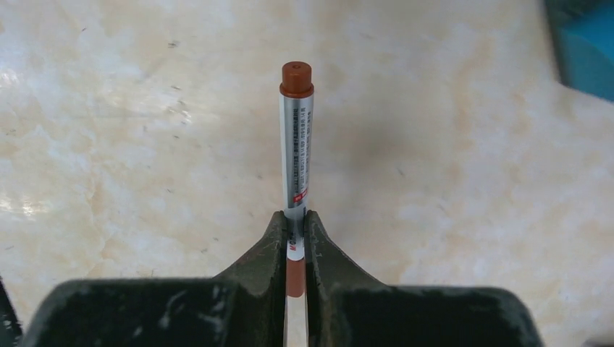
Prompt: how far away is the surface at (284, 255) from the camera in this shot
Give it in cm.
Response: 9.1

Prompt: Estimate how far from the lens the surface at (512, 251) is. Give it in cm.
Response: 21.7

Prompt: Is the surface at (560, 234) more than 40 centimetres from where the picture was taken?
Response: no

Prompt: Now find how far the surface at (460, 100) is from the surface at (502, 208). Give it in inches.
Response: 3.3

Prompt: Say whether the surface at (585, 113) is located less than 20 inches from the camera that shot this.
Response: yes

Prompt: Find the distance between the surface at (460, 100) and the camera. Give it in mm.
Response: 157

